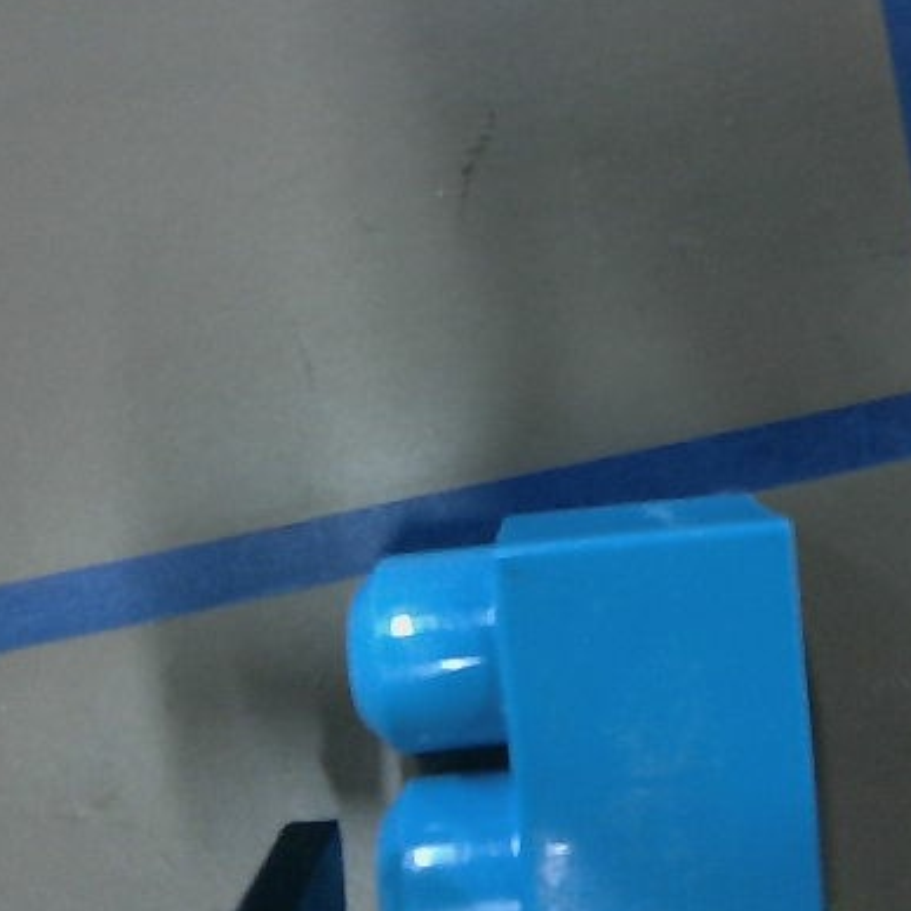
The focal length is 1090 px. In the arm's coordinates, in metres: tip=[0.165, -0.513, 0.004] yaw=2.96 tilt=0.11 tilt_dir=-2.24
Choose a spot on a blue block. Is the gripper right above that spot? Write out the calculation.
Blue block: at (617, 643)
Where the gripper would land: (684, 838)
Gap right in the picture ≈ -0.010 m
Gap up in the picture ≈ 0.034 m
Picture right, in the arm's axes = (cos(yaw), sin(yaw)) = (cos(2.96), sin(2.96)) = (-0.984, 0.181)
Picture up, in the arm's axes = (-sin(yaw), cos(yaw)) = (-0.181, -0.984)
Move = gap right * picture right + gap up * picture up = -0.010 * (-0.984, 0.181) + 0.034 * (-0.181, -0.984) = (0.004, -0.035) m
Goal = tip + move = (0.165, -0.513) + (0.004, -0.035) = (0.169, -0.548) m
Length of the move = sqrt(0.004^2 + (-0.035)^2) = 0.035 m
Lined up (within 0.02 m)? 0.035 >= 0.02, so no
